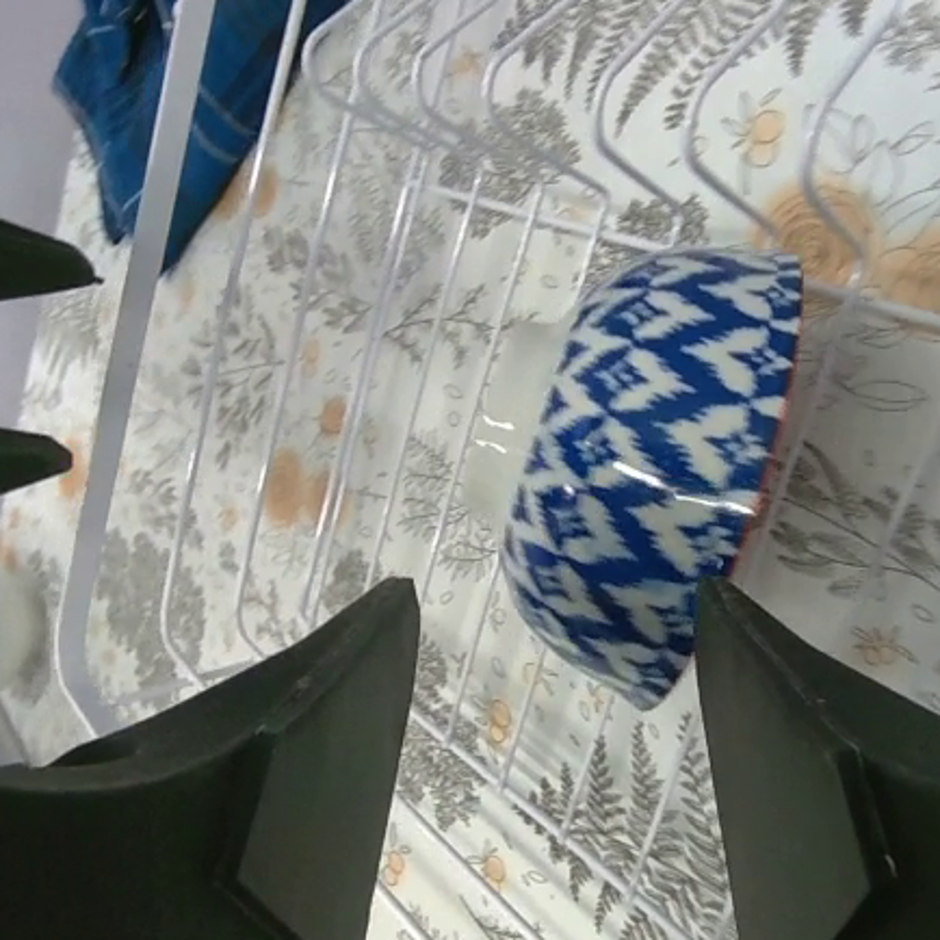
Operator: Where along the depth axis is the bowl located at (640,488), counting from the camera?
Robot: 0.155 meters.
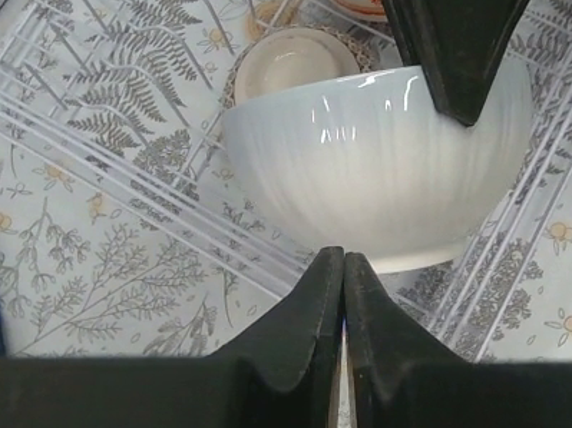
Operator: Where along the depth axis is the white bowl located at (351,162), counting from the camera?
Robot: 0.170 meters.
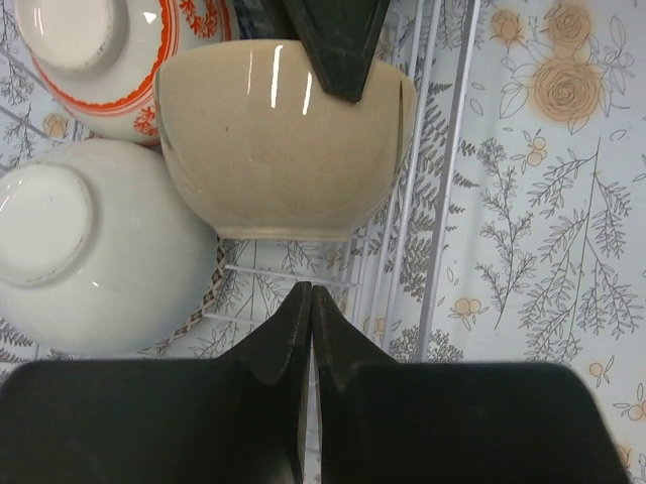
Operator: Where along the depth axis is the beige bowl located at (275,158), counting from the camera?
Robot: 0.132 meters.
